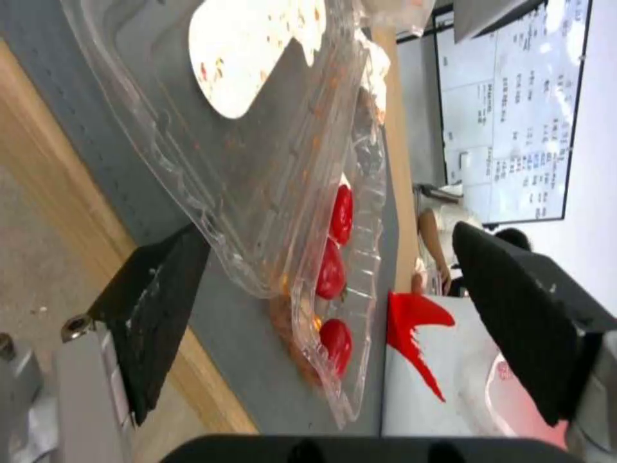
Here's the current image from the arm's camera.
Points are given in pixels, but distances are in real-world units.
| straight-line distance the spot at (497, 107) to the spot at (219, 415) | 297.6 cm |
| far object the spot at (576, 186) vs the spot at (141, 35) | The spot at (576, 186) |
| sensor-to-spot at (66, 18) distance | 7.9 cm |
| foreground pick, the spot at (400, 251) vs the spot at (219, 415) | The spot at (219, 415) |
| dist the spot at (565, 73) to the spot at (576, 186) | 74.1 cm |
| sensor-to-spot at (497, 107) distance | 251.1 cm |
